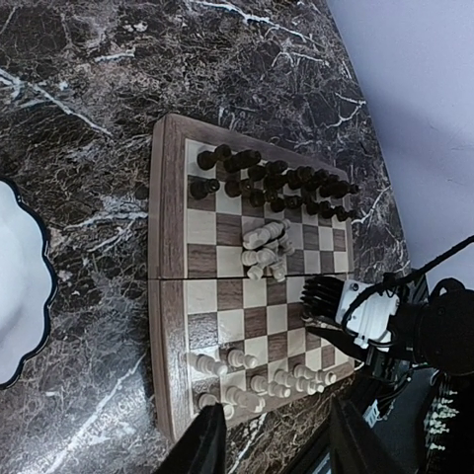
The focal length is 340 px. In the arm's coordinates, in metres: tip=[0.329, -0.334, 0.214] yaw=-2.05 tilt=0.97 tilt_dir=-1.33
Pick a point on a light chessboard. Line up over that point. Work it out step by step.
Light chessboard: at (206, 310)
Spot straight below the gripper: (86, 339)
Gap right in the image ~ 0.098 m
Gap up in the image ~ 0.023 m
Image right, in the arm's axes = (cos(yaw), sin(yaw)) = (cos(-2.05), sin(-2.05)) = (-0.461, -0.887)
Image up, in the arm's axes = (-sin(yaw), cos(yaw)) = (0.887, -0.461)
Move = gap right * image right + gap up * image up = 0.098 * (-0.461, -0.887) + 0.023 * (0.887, -0.461) = (-0.025, -0.098) m
New position = tip + move = (0.329, -0.334) + (-0.025, -0.098) = (0.304, -0.432) m
Length of the move = sqrt((-0.025)**2 + (-0.098)**2) = 0.101 m
Lined up before moving (within 0.02 m)? 0.101 >= 0.02, so no
